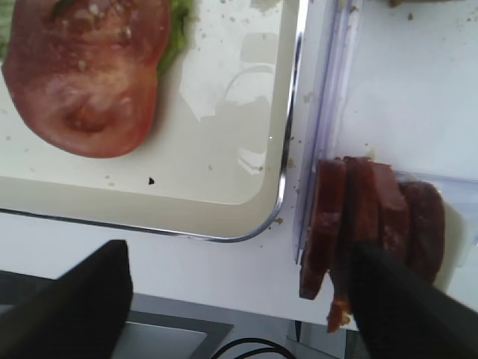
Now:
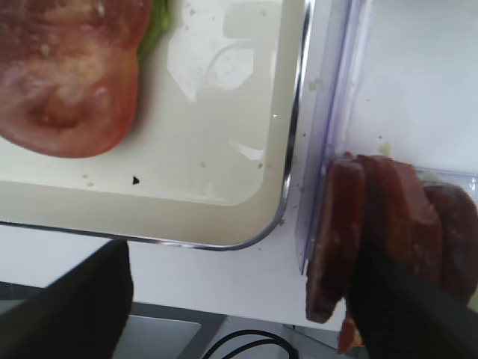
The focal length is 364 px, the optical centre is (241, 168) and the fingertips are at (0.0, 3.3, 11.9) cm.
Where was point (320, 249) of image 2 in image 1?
[309, 231]
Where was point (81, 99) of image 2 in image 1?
[108, 106]
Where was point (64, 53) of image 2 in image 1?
[97, 68]
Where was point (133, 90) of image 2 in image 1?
[152, 100]
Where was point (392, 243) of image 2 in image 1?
[366, 224]
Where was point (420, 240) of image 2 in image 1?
[390, 223]
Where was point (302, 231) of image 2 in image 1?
[298, 227]
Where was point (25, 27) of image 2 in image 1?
[66, 46]
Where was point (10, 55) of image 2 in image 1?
[53, 69]
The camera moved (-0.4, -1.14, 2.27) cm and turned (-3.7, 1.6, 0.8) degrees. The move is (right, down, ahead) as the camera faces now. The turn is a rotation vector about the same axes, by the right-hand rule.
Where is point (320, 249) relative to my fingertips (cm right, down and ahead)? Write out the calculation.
In image 1: (309, 231)
Lens distortion: small
Without the rotation = (309, 231) rotated by (3.7, -1.6, -0.8) degrees = (299, 206)
Disparity in y = 206 - 249 = -43 px
Pixels from centre = 206 - 168 = 38 px
Depth = (focal length × move down - pixels from centre × move ahead) / disparity = (364 × (-1.14) - 38 × 2.27) / (-43) = (-414.96 - 86.26) / (-43) = -501.22 / (-43) = 11.7 cm
Right of the camera = (x - centre x) × depth / focal length = (320 - 241) × 11.7 / 364 = 2.5 cm
Down from the camera = (y - centre y) × depth / focal length = (249 - 168) × 11.7 / 364 = 2.6 cm
Offset = (right, down, depth) - fingertips = (2.5, 2.6, 11.7) - (0.0, 3.3, 11.9) = (2.5, -0.7, -0.2) cm
Is that point where the fingertips would close? maybe
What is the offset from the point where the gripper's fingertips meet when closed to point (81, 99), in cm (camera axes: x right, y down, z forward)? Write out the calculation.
In image 1: (108, 106)
Lens distortion: small
Without the rotation = (108, 106) rotated by (3.7, -1.6, -0.8) degrees = (93, 83)
Disparity in y = 83 - 99 = -16 px
Pixels from centre = 83 - 168 = -85 px
Depth = (focal length × move down - pixels from centre × move ahead) / disparity = (364 × (-1.14) - (-85) × 2.27) / (-16) = (-414.96 - (-192.95)) / (-16) = -222.01 / (-16) = 13.9 cm
Right of the camera = (x - centre x) × depth / focal length = (81 - 241) × 13.9 / 364 = -6.1 cm
Down from the camera = (y - centre y) × depth / focal length = (99 - 168) × 13.9 / 364 = -2.6 cm
Offset = (right, down, depth) - fingertips = (-6.1, -2.6, 13.9) - (0.0, 3.3, 11.9) = (-6.1, -5.9, 2.0) cm
Is that point where the fingertips would close? no
